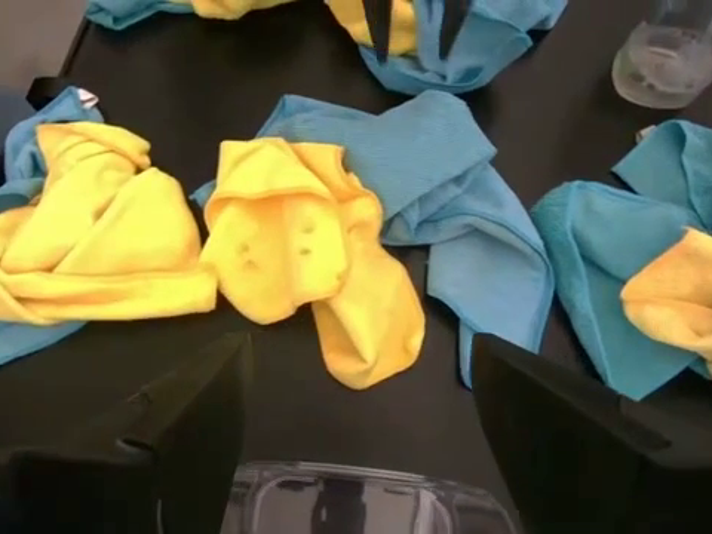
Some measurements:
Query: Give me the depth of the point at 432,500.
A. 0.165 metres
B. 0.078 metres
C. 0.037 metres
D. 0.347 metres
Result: D.
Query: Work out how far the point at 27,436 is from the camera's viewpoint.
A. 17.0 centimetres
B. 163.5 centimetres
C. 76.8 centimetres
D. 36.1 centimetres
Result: D.
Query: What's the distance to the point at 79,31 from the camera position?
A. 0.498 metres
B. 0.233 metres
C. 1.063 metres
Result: A.
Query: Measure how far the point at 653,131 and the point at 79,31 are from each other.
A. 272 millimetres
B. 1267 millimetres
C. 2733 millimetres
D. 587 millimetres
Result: D.
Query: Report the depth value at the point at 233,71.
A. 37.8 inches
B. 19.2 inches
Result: B.
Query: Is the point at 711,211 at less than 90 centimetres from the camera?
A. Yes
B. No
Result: A.
